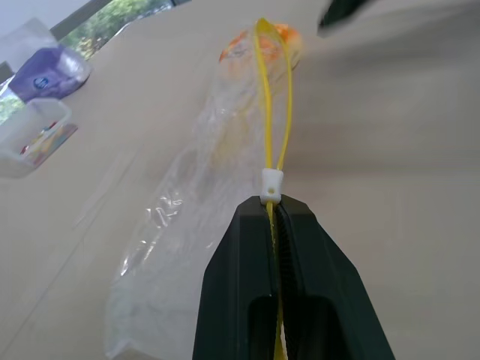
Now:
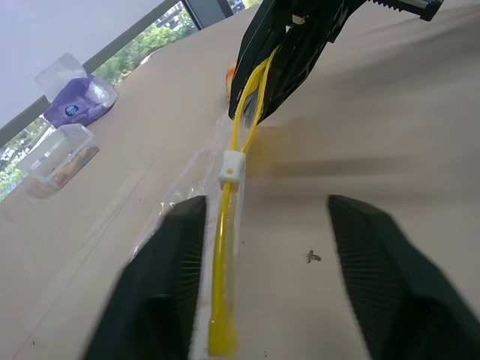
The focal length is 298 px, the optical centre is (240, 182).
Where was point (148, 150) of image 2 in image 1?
[136, 130]
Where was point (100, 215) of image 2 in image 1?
[90, 197]
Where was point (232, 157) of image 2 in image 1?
moved
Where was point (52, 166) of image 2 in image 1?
[23, 142]
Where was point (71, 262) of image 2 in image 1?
[63, 245]
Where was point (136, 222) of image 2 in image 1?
[133, 205]
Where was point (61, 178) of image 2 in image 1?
[36, 157]
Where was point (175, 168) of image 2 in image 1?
[169, 150]
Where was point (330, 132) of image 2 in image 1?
[329, 121]
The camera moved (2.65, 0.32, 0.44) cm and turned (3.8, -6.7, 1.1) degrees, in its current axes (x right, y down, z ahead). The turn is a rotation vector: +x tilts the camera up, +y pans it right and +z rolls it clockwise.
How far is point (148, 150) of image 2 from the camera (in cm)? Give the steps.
In image 1: (136, 130)
Lens distortion: small
Without the rotation = (136, 130) rotated by (-3.8, 6.7, -1.1) degrees = (174, 153)
Shift in x = 174 - 148 = 26 px
Pixels from centre = 174 - 240 = -66 px
Depth = (focal length · move right - pixels from centre · move ahead) / shift = (298 · 2.65 - (-66) · 0.44) / 26 = (789.7 - (-29.04)) / 26 = 818.74 / 26 = 31.5 cm
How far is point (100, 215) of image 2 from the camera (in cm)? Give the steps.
In image 1: (90, 197)
Lens distortion: small
Without the rotation = (90, 197) rotated by (-3.8, 6.7, -1.1) degrees = (131, 218)
Shift in x = 131 - 100 = 31 px
Pixels from centre = 131 - 240 = -109 px
Depth = (focal length · move right - pixels from centre · move ahead) / shift = (298 · 2.65 - (-109) · 0.44) / 31 = (789.7 - (-47.96)) / 31 = 837.66 / 31 = 27.0 cm
